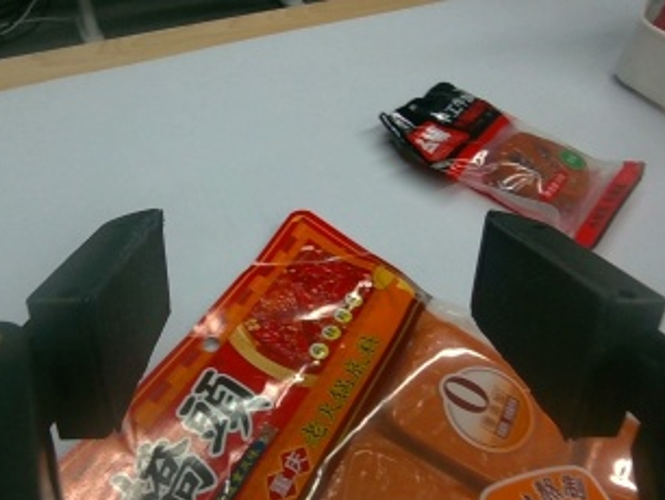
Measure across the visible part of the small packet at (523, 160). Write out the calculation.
Physical span ≈ 14.9 cm
Opposite edges: (407, 104), (618, 207)
Span in the image = √((618 − 407)² + (207 − 104)²) = 235 px
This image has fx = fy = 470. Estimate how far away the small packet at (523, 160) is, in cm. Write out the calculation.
Distance from the camera = focal length × physical span / span in the image = 470 × 14.9 / 235 = 29.8 cm
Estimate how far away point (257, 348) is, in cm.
21.4
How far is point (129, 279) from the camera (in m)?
0.084
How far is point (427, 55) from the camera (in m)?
0.400
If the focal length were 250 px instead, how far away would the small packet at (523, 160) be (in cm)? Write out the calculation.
Distance from the camera = focal length × physical span / span in the image = 250 × 14.9 / 235 = 15.9 cm
